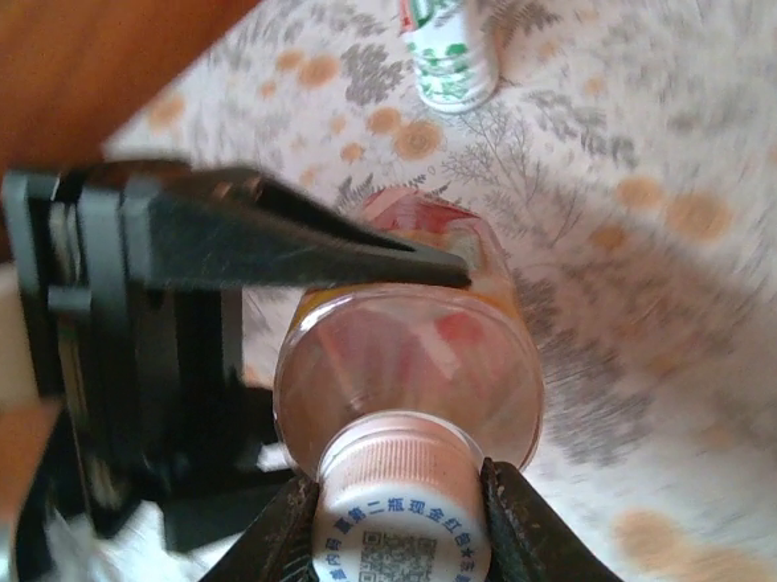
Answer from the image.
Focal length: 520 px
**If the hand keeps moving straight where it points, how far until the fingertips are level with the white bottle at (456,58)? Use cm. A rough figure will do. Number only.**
35

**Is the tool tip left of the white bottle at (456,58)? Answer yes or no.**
yes

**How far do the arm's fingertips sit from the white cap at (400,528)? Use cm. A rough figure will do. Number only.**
2

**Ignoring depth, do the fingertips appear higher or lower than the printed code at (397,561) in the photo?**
higher

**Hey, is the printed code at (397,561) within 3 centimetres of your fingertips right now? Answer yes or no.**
yes

